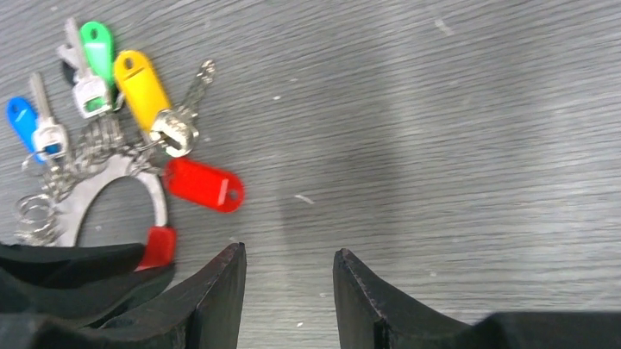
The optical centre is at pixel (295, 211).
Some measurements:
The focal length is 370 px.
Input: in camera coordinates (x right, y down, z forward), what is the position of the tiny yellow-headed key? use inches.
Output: (-3.3, -2.8, 7.7)
